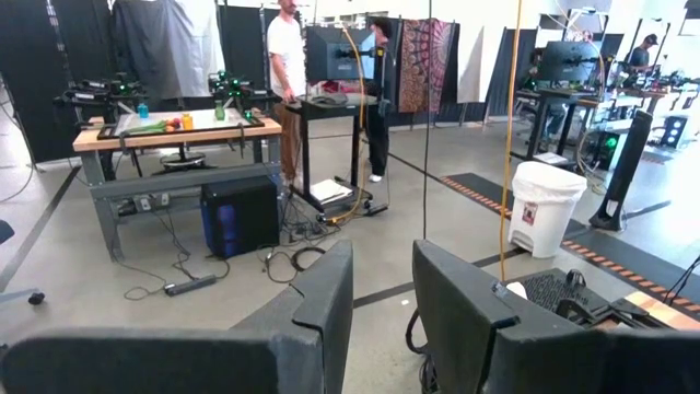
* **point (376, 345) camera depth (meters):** 1.8
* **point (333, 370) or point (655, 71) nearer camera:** point (333, 370)
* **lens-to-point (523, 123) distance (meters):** 5.8
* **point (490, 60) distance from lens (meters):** 5.8
